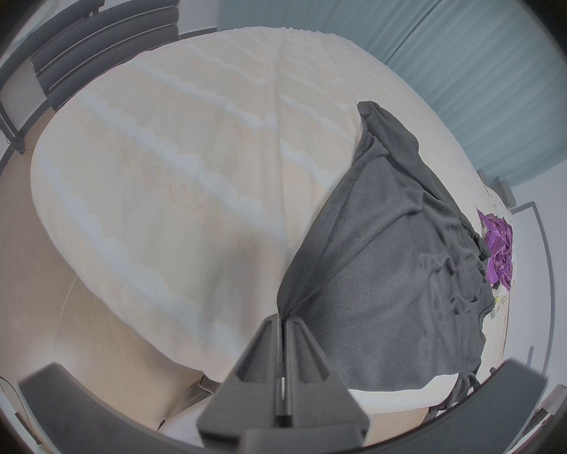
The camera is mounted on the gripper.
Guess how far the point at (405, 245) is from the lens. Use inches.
~5.3 in
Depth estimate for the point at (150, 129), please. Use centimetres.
~10.0 cm
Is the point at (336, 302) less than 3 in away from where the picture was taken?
Nope
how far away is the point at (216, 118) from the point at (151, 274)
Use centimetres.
~13.2 cm
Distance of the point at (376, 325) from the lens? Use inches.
~4.2 in
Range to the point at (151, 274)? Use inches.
~3.1 in
